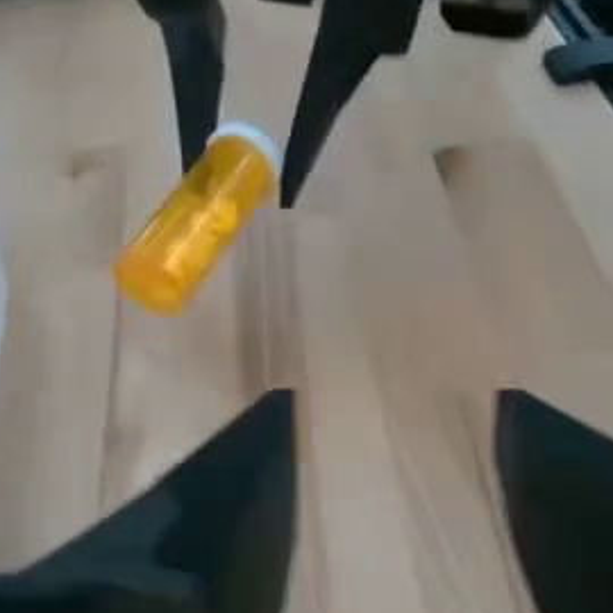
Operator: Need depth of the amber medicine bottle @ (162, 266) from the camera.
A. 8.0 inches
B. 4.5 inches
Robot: A
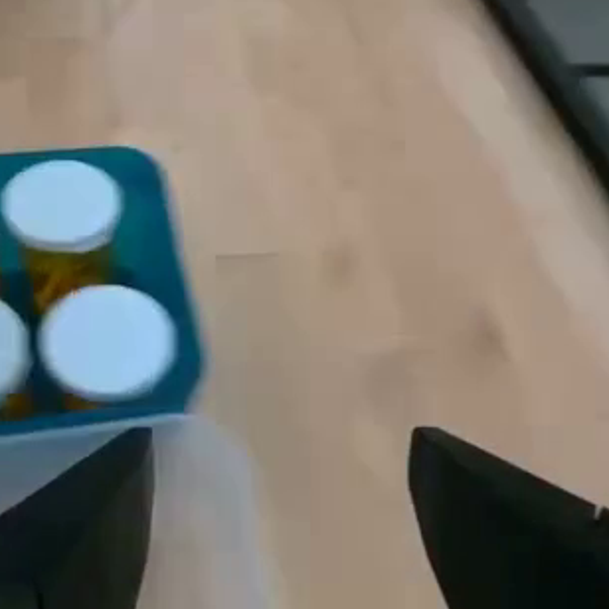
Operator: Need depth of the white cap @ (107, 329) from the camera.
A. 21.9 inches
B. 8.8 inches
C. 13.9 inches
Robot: B
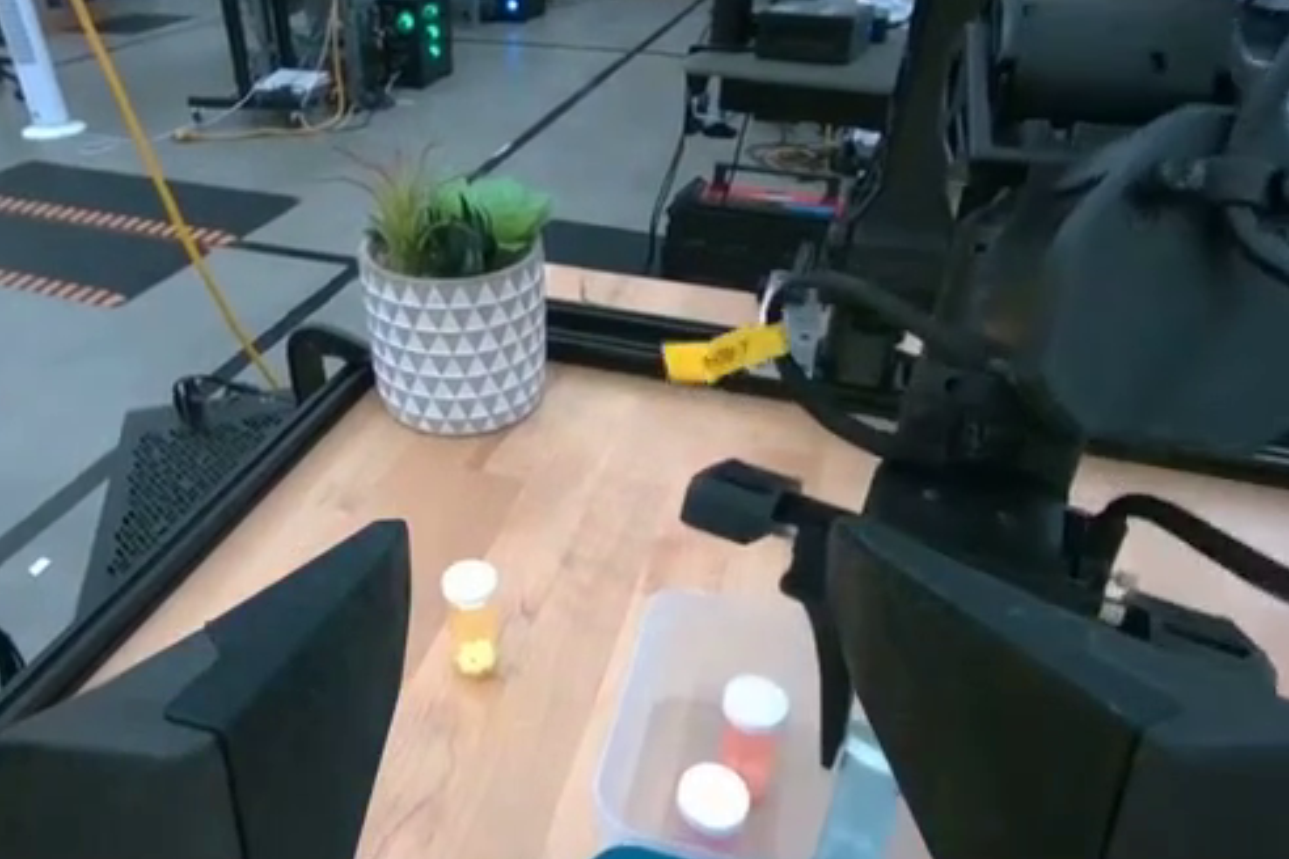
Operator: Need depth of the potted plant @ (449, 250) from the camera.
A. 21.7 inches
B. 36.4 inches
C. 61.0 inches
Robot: A
